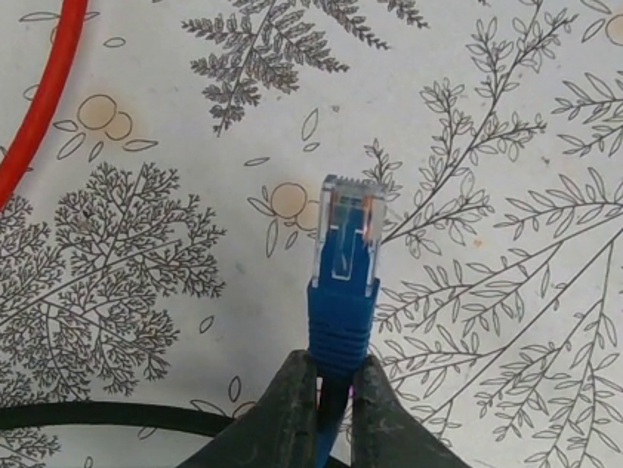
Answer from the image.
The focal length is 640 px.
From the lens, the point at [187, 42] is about 0.186m away.
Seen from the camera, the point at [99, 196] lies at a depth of 0.183m.
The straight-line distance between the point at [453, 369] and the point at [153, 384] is 0.083m.
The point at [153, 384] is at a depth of 0.175m.
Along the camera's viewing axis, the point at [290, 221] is 0.178m out.
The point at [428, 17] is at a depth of 0.183m.
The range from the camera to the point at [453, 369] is 0.170m.
